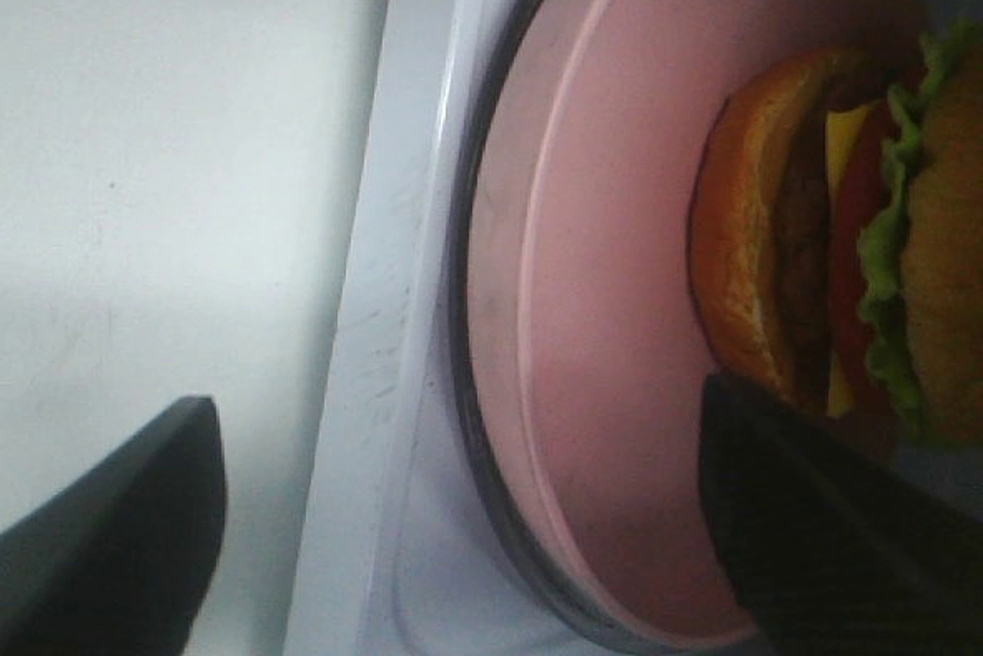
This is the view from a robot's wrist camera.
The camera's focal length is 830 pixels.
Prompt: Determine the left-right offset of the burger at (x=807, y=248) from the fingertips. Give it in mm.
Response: My estimate is 101 millimeters right.

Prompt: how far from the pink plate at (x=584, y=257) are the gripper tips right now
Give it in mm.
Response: 118 millimeters from the fingertips.

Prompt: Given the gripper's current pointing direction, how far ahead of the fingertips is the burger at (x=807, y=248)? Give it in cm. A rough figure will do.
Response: About 11 centimeters, forward only.

